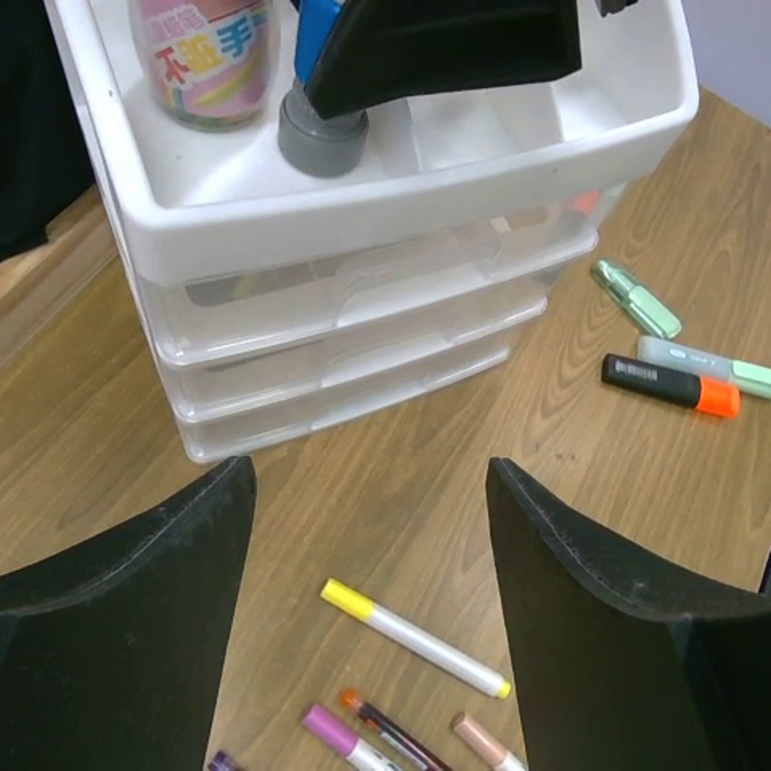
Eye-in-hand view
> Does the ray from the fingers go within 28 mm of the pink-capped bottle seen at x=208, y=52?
No
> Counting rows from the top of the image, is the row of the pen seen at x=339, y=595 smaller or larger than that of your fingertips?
Larger
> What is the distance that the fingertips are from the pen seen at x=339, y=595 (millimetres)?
237 mm
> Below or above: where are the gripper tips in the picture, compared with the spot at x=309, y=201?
Below
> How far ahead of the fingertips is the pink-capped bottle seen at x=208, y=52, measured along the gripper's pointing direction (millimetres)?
131 mm
